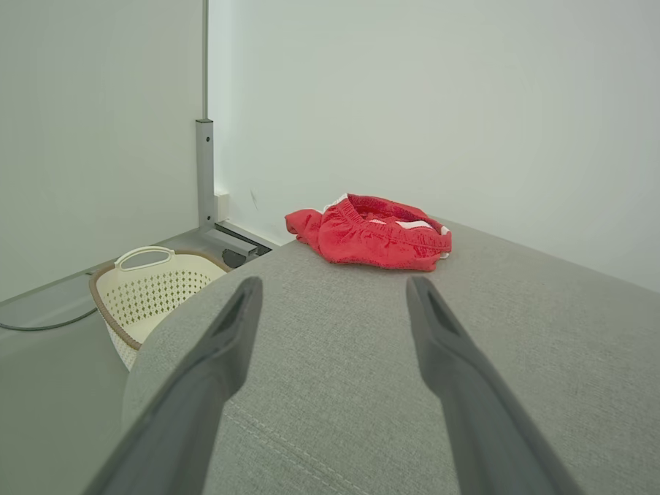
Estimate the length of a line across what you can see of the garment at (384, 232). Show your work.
True span ≈ 21.3 cm
Edges: (286, 223), (450, 239)
Apparent span = √((450 - 286)² + (239 - 223)²) = 165 px
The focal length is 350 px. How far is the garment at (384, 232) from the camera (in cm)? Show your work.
Depth = focal length × true span / apparent span = 350 × 21.3 / 165 = 45.2 cm
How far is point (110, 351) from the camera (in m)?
0.721
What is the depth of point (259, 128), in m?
0.957
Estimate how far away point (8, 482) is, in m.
0.474
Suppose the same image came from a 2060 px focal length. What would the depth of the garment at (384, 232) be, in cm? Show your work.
Depth = focal length × true span / apparent span = 2060 × 21.3 / 165 = 265.9 cm
